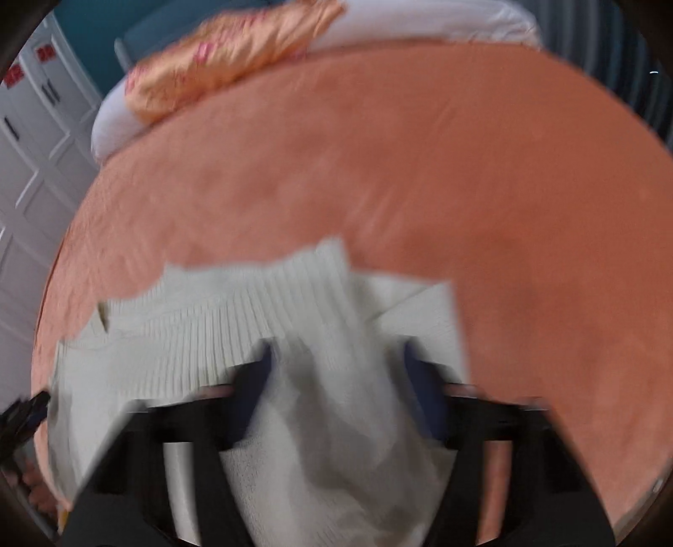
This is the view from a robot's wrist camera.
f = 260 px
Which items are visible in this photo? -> The photo shows a pale ribbed garment, a bed with a reddish-orange cover, pillows, white paneled doors with dark handles, a striped curtain-like surface, part of a hand, and dark gripper jaws.
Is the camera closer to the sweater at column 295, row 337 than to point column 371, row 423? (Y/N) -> N
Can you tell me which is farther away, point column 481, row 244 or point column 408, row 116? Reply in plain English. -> Out of point column 481, row 244 and point column 408, row 116, the one further from the camera is point column 408, row 116.
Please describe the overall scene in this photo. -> The view looks across a bed with a reddish-orange cover, on which a pale ribbed garment lies in front of a dark two-jawed gripper. Pillows rest at the far end, and white paneled doors stand to the left. The image is somewhat blurred, and part of a hand holding a dark object appears at the lower left edge.
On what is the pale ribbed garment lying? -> The pale ribbed garment is lying on the reddish-orange bed cover.
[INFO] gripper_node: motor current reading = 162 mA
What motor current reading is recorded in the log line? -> The recorded motor current reading is 162 mA.
